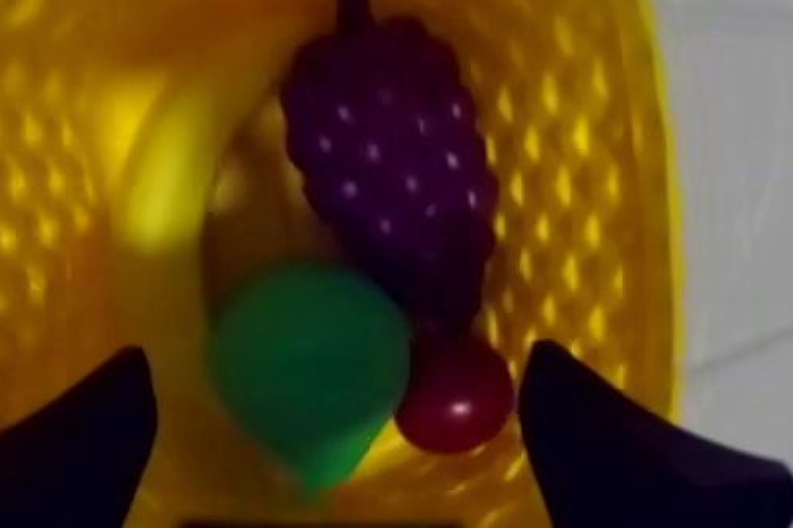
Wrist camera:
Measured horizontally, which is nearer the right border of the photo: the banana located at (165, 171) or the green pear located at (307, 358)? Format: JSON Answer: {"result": "the green pear"}
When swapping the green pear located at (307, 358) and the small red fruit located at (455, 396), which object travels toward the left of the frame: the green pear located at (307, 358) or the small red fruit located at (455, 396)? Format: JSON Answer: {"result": "the small red fruit"}
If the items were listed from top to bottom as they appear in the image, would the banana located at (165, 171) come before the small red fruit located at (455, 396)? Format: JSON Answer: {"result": "yes"}
